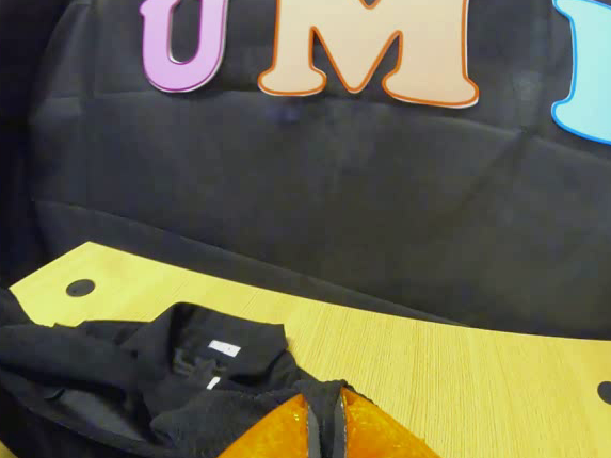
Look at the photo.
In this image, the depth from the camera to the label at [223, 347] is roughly 0.377 m.
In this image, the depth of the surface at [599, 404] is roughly 0.261 m.
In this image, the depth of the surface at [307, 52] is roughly 0.504 m.
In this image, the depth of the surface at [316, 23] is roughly 0.481 m.
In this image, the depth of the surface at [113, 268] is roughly 0.539 m.
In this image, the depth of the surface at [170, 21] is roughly 0.558 m.
